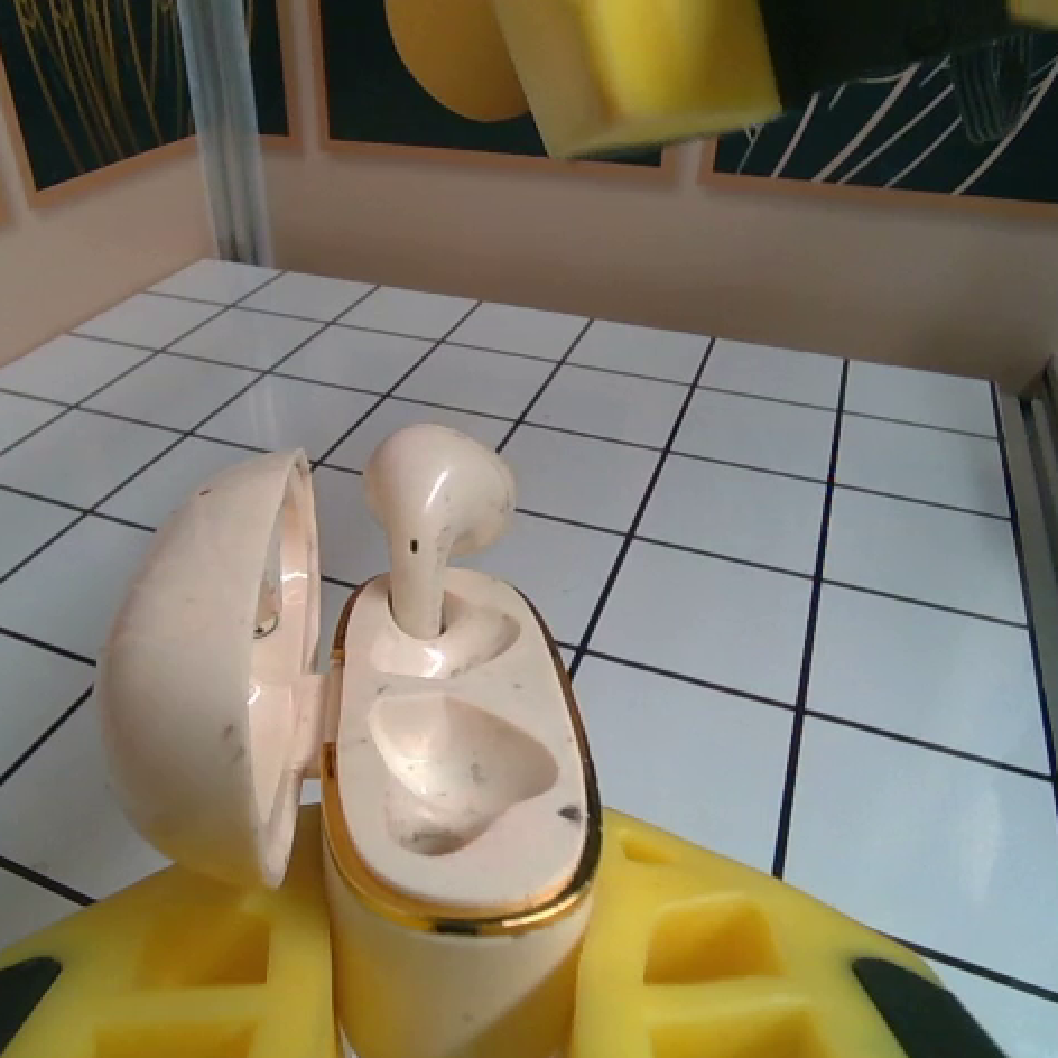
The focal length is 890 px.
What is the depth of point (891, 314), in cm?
70.4
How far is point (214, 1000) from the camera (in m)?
0.061
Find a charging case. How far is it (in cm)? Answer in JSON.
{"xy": [451, 783], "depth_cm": 7.2}
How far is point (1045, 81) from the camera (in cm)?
59.2
